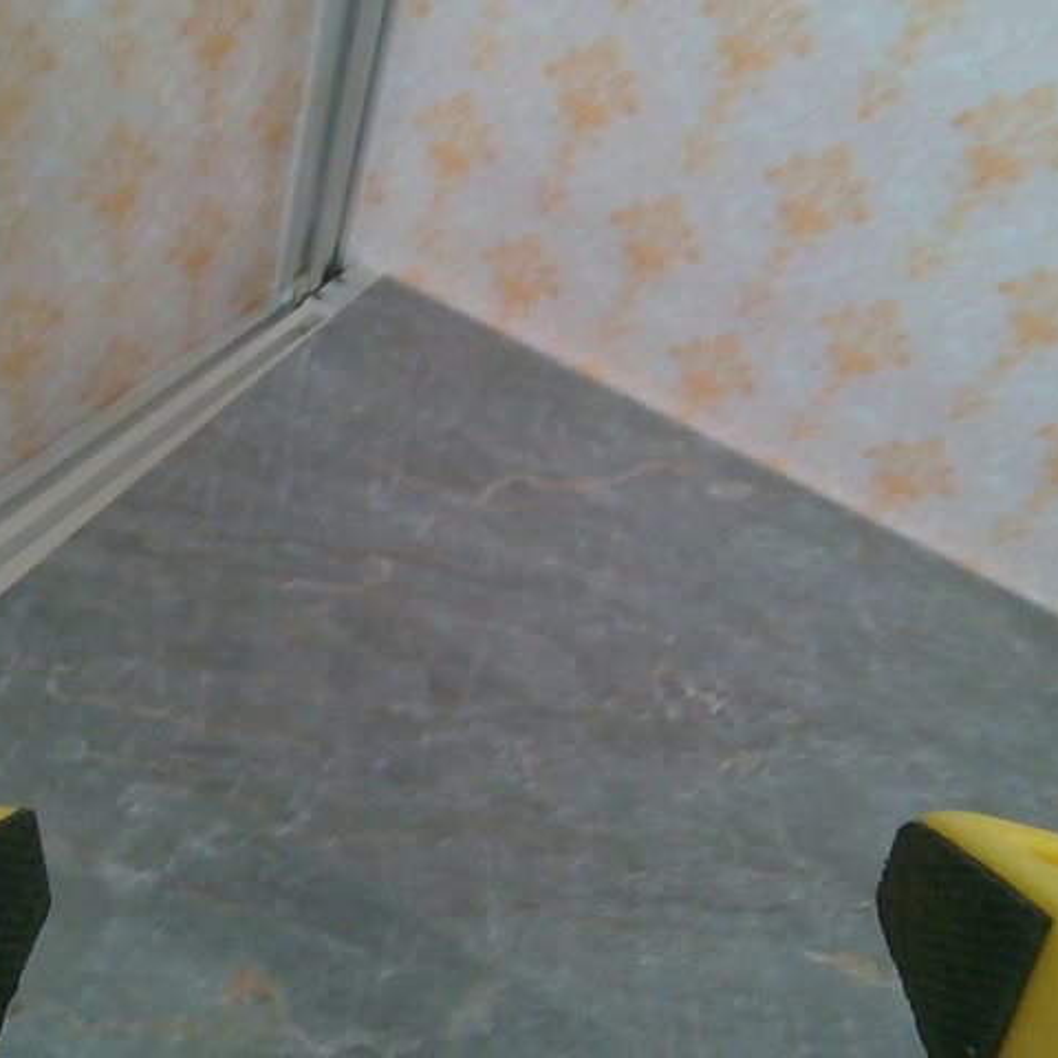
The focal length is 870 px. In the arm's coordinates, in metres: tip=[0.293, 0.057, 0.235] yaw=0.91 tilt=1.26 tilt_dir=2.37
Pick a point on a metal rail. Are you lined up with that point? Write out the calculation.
Metal rail: at (51, 530)
Going straight down, the gripper lands: below the image
Error right in the image ~ -0.124 m
Error up in the image ~ 0.231 m
Image right, in the arm's axes = (cos(yaw), sin(yaw)) = (cos(0.91), sin(0.91)) = (0.614, 0.790)
Image up, in the arm's axes = (-sin(yaw), cos(yaw)) = (-0.790, 0.614)
Move = error right * image right + error up * image up = -0.124 * (0.614, 0.790) + 0.231 * (-0.790, 0.614) = (-0.259, 0.044) m
New position = tip + move = (0.293, 0.057) + (-0.259, 0.044) = (0.034, 0.101) m
Distance to move = sqrt((-0.259)**2 + 0.044**2) = 0.263 m
Lined up (within 0.02 m)? 0.263 >= 0.02, so no
